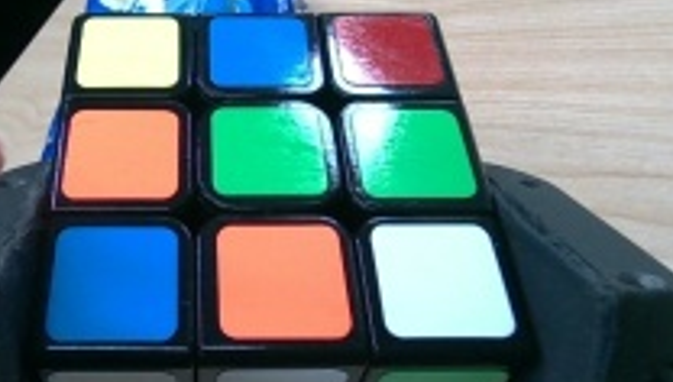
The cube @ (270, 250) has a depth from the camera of 8.5 cm.
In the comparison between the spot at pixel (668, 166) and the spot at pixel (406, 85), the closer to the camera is the spot at pixel (406, 85).
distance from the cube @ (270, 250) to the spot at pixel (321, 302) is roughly 0.9 cm
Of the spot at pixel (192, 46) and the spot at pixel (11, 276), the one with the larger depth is the spot at pixel (192, 46).
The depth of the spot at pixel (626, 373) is 7.6 cm.
